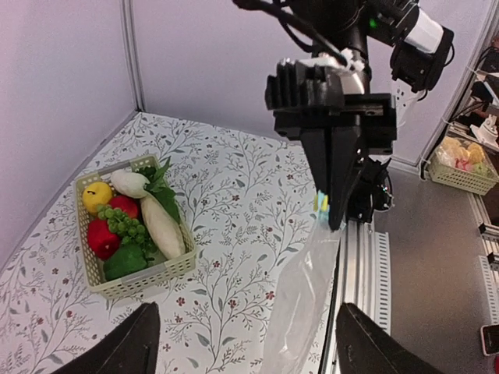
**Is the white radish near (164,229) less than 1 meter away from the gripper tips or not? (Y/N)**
Y

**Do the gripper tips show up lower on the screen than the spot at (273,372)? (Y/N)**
N

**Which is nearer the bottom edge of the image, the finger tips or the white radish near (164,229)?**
The finger tips

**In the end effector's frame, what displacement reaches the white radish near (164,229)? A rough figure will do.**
16 centimeters to the left, then 20 centimeters down, then 34 centimeters forward

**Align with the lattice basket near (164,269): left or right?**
Left

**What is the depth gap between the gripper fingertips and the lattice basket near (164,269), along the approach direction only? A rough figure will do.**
25 centimeters

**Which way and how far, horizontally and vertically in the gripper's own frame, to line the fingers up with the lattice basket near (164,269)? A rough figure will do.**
14 centimeters to the left, then 22 centimeters down

